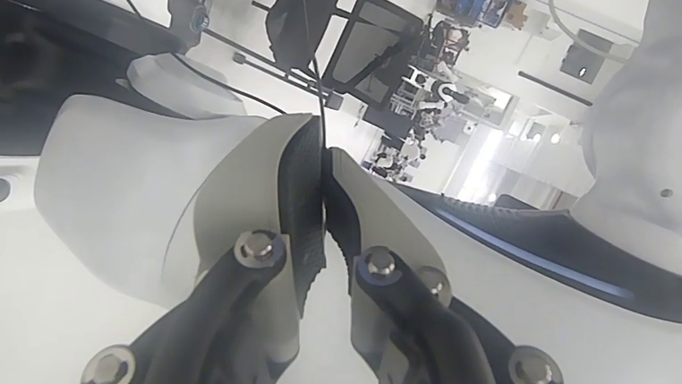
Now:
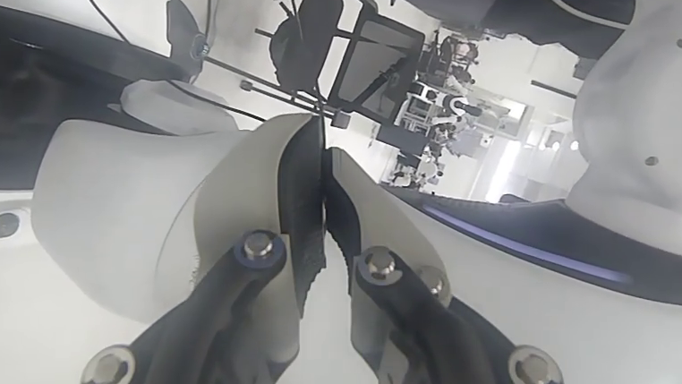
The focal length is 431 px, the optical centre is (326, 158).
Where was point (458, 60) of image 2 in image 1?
[450, 46]
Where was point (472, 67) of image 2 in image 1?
[462, 54]
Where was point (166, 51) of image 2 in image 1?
[166, 21]
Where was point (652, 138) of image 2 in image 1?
[667, 170]
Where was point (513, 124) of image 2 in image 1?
[497, 114]
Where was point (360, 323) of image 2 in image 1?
on the gripper
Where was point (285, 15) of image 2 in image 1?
out of view
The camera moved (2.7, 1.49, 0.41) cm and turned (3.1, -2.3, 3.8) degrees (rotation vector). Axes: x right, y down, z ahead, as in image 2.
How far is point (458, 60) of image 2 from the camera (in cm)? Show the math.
In image 1: (450, 46)
Lens distortion: small
With the camera's turn undone = (450, 46) rotated by (-3.1, 2.3, -3.8) degrees = (460, 61)
Disparity in x = 460 - 458 = 2 px, too small to triangulate
Depth ≈ 429.5 cm
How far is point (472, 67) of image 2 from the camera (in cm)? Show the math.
In image 1: (462, 54)
Lens distortion: small
With the camera's turn undone = (462, 54) rotated by (-3.1, 2.3, -3.8) degrees = (473, 68)
Disparity in x = 473 - 472 = 1 px, too small to triangulate
Depth ≈ 439.9 cm
